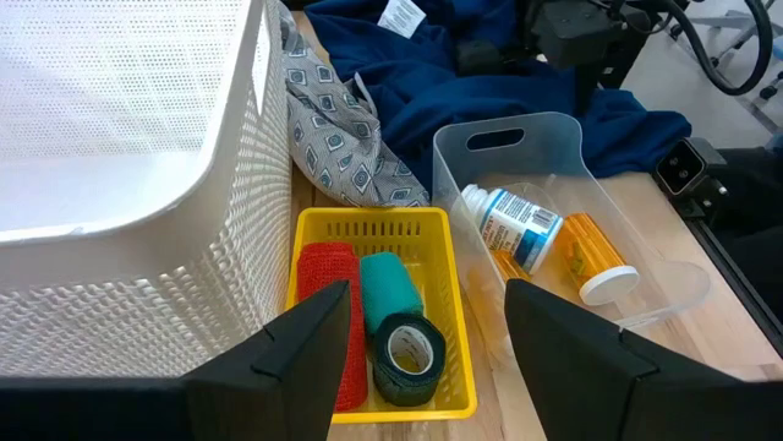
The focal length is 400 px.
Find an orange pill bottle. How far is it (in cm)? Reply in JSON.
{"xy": [596, 256], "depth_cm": 32.1}
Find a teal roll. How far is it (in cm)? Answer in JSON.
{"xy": [389, 284], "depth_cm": 28.4}
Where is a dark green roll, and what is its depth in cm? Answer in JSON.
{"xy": [406, 350], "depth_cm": 25.8}
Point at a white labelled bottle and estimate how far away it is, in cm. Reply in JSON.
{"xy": [514, 227], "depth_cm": 32.0}
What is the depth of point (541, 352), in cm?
8.5
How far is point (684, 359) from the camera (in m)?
0.063
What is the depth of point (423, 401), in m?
0.247
